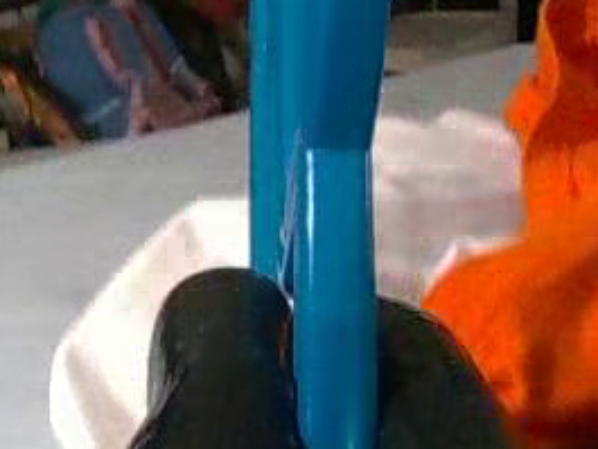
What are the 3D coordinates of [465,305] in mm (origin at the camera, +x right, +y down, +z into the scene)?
(45, 22, 249)

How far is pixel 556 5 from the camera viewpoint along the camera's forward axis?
33.9 centimetres

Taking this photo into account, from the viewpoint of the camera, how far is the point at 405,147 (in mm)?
345

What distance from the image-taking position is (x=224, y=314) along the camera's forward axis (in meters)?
0.083

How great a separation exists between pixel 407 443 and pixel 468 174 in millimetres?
271

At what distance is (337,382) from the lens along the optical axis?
0.232ft

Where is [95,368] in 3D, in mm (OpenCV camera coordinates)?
(-57, 40, 253)

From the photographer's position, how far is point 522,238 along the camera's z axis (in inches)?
10.36

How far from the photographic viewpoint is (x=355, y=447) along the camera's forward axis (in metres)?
0.069

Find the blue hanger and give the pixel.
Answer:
(323, 46)

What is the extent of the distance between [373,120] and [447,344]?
21 millimetres

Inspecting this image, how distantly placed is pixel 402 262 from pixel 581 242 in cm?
7.0

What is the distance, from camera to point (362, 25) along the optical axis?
7.4 cm

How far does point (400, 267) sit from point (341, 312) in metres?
0.240

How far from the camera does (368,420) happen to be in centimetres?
7.1
